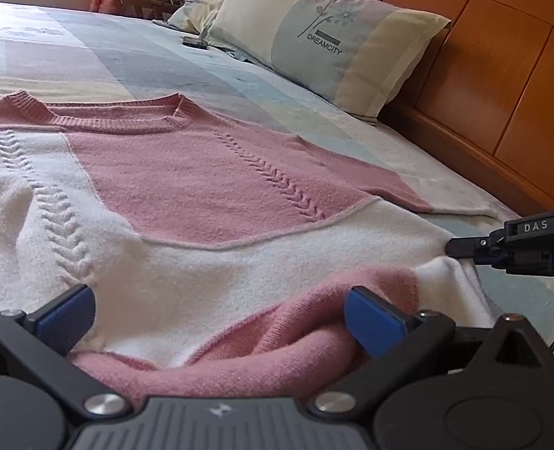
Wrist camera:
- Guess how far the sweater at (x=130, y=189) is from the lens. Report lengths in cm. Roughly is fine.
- 30 centimetres
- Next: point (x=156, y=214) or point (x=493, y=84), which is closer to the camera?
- point (x=156, y=214)
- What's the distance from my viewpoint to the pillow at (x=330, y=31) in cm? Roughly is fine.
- 90 centimetres
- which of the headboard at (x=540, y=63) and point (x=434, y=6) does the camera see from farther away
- point (x=434, y=6)
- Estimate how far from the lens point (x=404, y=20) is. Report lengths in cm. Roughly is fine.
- 84 centimetres
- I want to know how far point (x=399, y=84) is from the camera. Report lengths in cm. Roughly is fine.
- 92 centimetres
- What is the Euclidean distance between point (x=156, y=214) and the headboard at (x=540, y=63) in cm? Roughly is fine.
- 96 centimetres
